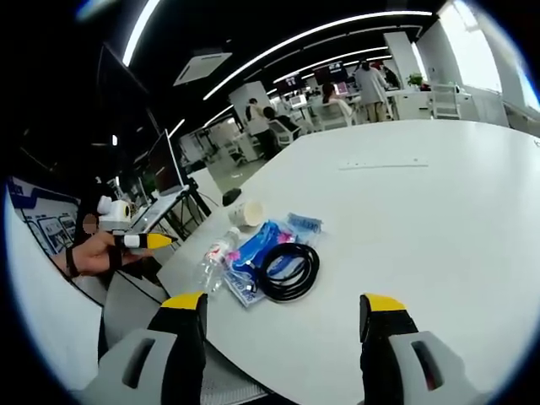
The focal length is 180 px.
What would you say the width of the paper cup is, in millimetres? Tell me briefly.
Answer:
I'd put it at 60 millimeters.
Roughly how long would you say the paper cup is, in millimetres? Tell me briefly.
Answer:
Probably 93 millimeters.
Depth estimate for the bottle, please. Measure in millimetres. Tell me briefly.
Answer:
Maybe 384 millimeters.
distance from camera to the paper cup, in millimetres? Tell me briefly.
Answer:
It's roughly 439 millimeters from the lens.
